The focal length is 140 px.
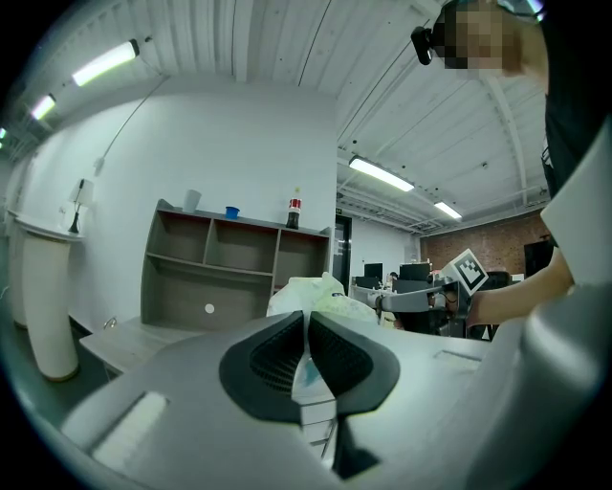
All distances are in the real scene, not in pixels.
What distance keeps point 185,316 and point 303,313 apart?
0.84 metres

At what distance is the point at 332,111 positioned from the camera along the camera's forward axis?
3.683 ft

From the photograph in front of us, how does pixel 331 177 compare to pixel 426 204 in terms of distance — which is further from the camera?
pixel 426 204

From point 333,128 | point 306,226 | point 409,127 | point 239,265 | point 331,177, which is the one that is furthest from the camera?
point 409,127

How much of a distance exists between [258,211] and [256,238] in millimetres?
153

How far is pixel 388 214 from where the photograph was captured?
154.06 inches

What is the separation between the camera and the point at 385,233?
4427 mm

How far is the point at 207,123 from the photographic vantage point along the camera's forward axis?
74.6 centimetres

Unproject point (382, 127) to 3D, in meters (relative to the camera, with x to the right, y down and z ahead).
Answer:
(1.010, -1.519, 1.465)

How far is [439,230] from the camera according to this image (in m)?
3.98

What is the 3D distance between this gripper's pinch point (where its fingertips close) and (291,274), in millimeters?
672

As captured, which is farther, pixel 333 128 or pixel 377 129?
pixel 377 129

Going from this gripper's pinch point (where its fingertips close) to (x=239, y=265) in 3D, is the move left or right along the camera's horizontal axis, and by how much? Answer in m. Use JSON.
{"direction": "left", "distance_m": 0.350}

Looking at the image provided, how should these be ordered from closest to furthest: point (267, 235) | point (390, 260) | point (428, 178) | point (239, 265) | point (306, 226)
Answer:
point (239, 265) < point (267, 235) < point (306, 226) < point (428, 178) < point (390, 260)

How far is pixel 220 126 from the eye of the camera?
30.40 inches

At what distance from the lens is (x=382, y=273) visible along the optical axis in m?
2.98

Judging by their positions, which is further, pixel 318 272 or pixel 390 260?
pixel 390 260

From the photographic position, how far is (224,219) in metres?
0.59

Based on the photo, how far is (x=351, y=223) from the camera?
13.450 feet

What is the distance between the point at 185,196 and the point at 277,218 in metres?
0.49

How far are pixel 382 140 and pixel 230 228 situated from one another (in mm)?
2254

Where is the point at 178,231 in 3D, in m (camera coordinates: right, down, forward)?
(-0.671, -0.063, 0.613)

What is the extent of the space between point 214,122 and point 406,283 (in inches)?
129.14

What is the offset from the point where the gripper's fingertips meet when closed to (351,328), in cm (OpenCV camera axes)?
(1.8, -0.5, -3.7)

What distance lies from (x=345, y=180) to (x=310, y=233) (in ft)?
7.94

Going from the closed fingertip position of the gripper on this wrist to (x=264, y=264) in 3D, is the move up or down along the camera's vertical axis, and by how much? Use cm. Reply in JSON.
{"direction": "down", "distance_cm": 6.0}

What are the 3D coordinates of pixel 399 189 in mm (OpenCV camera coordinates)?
(2045, -1191, 2746)
